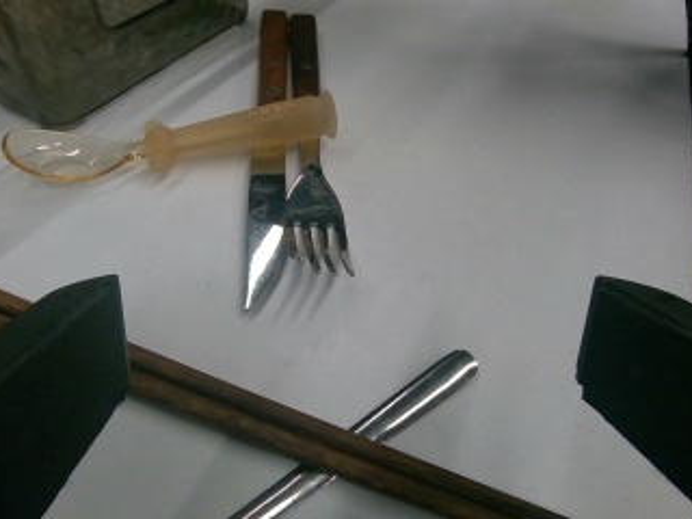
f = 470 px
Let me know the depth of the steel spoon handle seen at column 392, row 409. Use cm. It's about 13.9 centimeters away.
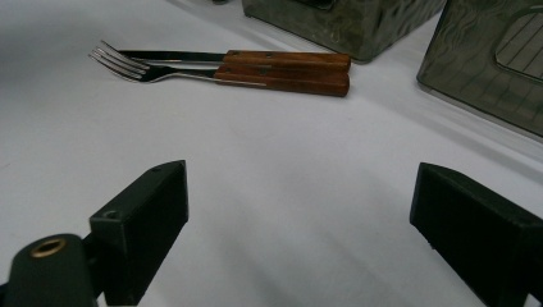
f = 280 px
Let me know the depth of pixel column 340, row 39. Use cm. It's about 21.4 centimeters away.
